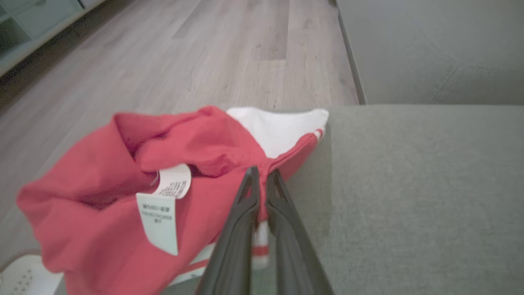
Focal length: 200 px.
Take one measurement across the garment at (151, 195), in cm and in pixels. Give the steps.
True span: about 22.3 cm
Edge pixels: (60, 271), (258, 109)
Apparent span = sqrt((258 - 60)^2 + (271 - 109)^2) = 256 px
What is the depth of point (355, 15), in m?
0.684
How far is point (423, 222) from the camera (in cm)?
14.7
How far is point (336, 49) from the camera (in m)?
0.969
